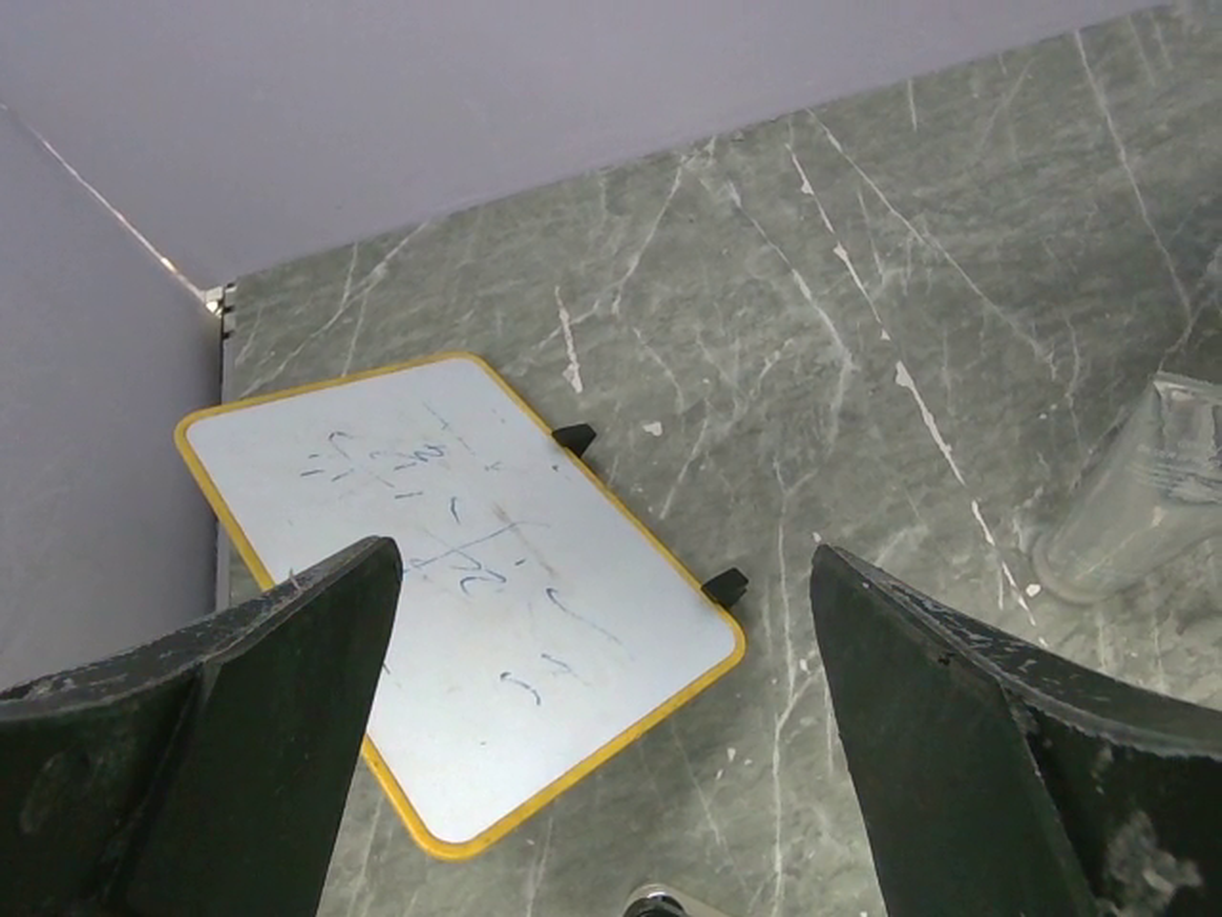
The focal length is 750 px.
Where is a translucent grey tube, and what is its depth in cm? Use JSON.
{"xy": [1148, 501], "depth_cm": 33.5}
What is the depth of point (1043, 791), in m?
0.07
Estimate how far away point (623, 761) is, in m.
0.44
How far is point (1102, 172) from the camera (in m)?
0.57
